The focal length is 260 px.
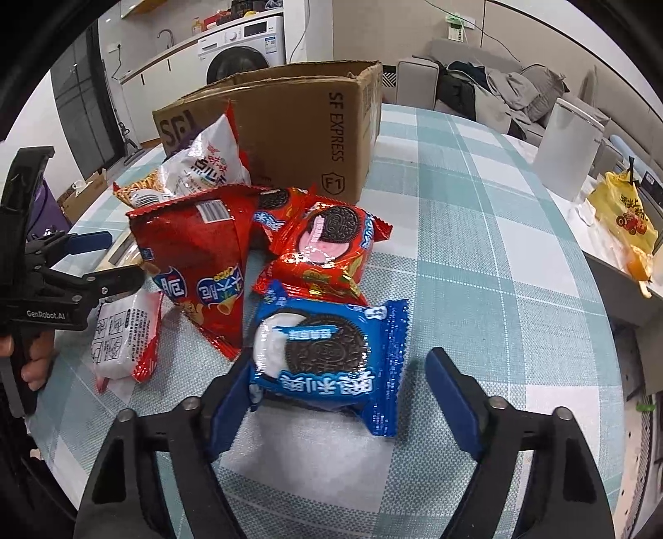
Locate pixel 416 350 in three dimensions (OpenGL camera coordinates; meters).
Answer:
(0.042, -0.036, -0.137)

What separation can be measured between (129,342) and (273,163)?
0.173m

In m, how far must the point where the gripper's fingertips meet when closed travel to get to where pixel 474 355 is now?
0.077

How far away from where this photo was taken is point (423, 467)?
99 millimetres

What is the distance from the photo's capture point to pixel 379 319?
11.6cm

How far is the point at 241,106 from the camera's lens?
5.86 inches

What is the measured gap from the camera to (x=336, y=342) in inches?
4.22

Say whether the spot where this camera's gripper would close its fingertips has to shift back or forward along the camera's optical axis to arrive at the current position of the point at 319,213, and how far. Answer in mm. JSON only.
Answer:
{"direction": "forward", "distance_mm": 30}

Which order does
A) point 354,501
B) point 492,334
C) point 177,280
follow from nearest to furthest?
point 354,501, point 177,280, point 492,334

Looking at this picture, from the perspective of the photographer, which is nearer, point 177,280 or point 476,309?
point 177,280

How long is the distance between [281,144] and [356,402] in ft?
0.608

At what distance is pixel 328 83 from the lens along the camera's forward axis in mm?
126

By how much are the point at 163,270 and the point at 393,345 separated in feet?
0.392

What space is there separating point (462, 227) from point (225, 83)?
1.145ft

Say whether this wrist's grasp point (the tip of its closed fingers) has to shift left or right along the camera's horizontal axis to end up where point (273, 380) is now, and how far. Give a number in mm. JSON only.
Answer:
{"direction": "left", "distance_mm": 30}

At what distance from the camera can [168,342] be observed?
0.137 m

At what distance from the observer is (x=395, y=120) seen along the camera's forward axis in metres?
0.369

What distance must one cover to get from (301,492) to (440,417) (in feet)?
0.265

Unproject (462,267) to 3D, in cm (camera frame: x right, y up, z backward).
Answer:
(8.8, 1.5, -17.2)

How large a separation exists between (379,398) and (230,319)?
8.8cm

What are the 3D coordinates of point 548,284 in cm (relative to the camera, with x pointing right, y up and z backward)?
(17.2, 0.2, -16.2)

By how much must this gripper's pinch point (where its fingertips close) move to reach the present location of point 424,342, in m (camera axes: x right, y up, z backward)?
(0.046, 0.004, -0.010)

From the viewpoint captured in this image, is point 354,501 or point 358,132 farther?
point 358,132

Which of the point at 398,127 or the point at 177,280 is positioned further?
the point at 398,127

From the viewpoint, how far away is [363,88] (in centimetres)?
13.3

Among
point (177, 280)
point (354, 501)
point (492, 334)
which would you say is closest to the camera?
point (354, 501)

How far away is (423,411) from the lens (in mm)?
117
